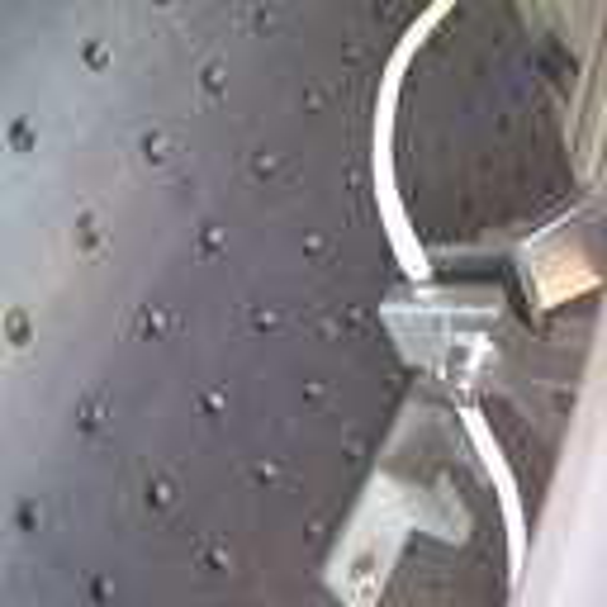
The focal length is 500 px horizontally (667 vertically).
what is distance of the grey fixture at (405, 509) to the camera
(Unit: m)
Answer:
approx. 0.180 meters
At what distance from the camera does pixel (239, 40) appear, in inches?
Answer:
approx. 5.7 inches
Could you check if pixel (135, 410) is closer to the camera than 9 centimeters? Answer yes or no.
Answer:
no
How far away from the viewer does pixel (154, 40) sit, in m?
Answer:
approx. 0.129 meters
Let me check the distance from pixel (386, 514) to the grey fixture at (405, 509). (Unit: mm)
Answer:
approx. 8 millimeters
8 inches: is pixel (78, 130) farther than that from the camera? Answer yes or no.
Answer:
no
